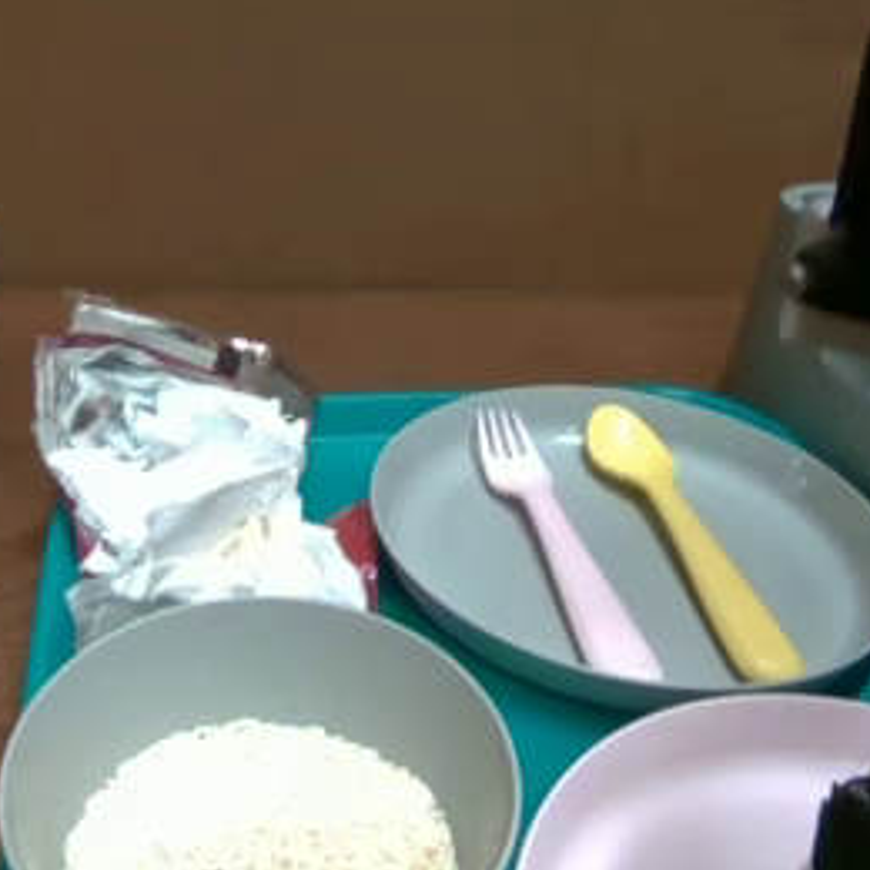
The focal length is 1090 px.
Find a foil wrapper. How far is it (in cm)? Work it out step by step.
Position in the image: (175, 409)
Edge pixels: (62, 483), (305, 435)
Span in the image = √((305 − 62)² + (483 − 435)²) = 248 px
Physical span ≈ 8.6 cm
Depth = focal length × physical span / span in the image = 1090 × 8.6 / 248 = 37.8 cm
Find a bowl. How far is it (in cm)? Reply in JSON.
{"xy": [272, 660], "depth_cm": 30.3}
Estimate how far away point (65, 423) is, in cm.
38.4
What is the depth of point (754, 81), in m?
0.582
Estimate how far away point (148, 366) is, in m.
0.393
